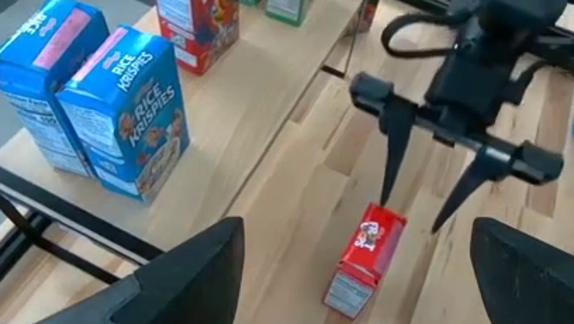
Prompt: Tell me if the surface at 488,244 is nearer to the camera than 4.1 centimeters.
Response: no

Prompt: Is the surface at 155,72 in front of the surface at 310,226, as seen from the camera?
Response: yes

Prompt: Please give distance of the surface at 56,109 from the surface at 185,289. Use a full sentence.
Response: The surface at 56,109 and the surface at 185,289 sit about 28.8 centimeters from each other.

